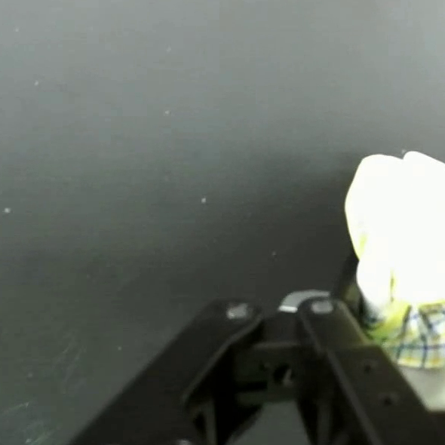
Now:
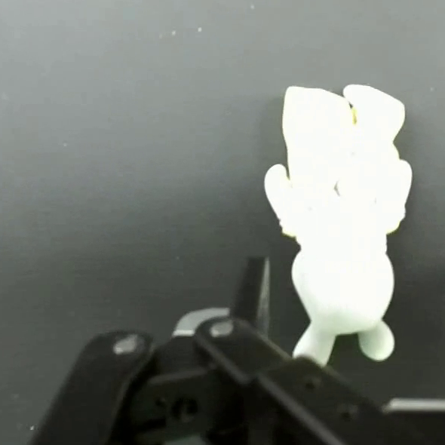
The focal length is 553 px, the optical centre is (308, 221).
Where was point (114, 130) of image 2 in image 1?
out of view
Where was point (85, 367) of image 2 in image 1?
on the gripper
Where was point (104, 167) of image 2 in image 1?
out of view
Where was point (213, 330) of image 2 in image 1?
on the gripper
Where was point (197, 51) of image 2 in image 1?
out of view
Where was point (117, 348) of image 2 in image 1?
on the gripper
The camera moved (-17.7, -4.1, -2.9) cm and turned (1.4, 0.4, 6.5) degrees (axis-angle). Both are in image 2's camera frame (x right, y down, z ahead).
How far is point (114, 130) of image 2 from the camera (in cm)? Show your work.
Same point in image 1: out of view, so can't triangulate
Estimated depth ≈ 19.3 cm
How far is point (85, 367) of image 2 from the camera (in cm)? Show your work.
Same point in image 1: it moves with the camera, so can't triangulate
Estimated depth ≈ 10.2 cm
